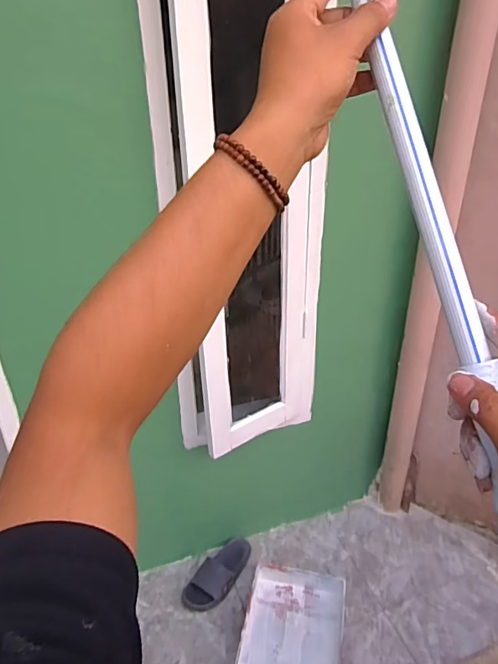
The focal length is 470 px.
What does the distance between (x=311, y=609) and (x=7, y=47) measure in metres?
1.573

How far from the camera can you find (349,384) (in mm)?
1674

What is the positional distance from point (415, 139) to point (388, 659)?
143.0 cm

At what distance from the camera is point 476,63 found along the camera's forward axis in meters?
1.045

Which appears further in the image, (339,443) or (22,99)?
(339,443)

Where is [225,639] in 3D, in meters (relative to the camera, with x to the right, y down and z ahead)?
(-0.068, 0.875, 1.335)

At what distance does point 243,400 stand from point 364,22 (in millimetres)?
1100

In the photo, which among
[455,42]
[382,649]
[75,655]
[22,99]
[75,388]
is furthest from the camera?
[382,649]

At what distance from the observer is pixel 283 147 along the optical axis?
0.993 feet

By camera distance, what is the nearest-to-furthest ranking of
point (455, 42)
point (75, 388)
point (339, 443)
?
1. point (75, 388)
2. point (455, 42)
3. point (339, 443)

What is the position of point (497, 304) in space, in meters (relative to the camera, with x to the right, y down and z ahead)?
(0.682, -0.075, 1.287)

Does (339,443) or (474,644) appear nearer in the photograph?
(474,644)

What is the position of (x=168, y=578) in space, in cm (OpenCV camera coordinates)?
(-25.2, 77.4, 147.5)

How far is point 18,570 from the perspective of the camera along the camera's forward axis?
0.222m

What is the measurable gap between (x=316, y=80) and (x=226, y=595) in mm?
1475

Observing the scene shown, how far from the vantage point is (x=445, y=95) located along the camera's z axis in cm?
110.5

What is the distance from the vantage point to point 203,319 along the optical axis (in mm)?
320

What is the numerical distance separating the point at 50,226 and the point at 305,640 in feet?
4.082

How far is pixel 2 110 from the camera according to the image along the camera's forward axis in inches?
34.31

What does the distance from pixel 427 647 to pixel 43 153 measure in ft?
5.158

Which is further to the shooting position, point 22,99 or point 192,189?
point 22,99

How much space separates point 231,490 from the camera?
1619mm

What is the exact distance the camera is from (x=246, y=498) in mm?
1629
